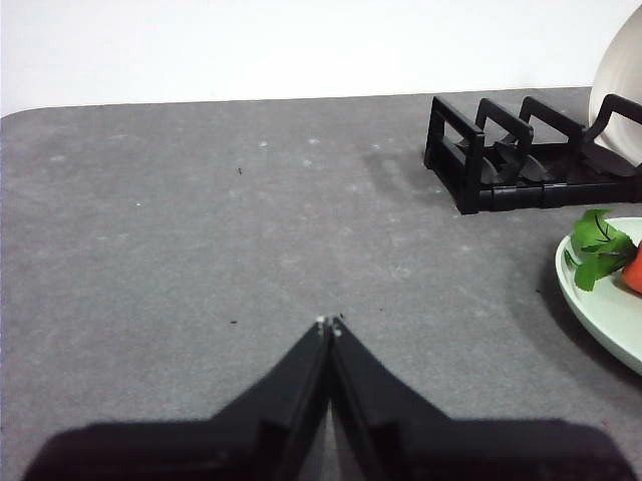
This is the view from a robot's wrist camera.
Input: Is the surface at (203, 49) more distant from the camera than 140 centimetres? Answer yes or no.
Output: no
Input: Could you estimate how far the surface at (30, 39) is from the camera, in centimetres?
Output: 65.0 centimetres or so.
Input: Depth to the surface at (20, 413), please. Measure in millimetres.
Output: That's 246 millimetres.
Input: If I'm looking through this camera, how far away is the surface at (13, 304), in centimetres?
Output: The depth is 31.9 centimetres.
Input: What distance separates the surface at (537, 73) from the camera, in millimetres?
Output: 809 millimetres, roughly.
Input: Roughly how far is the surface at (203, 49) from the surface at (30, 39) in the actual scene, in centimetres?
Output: It's about 23.9 centimetres.
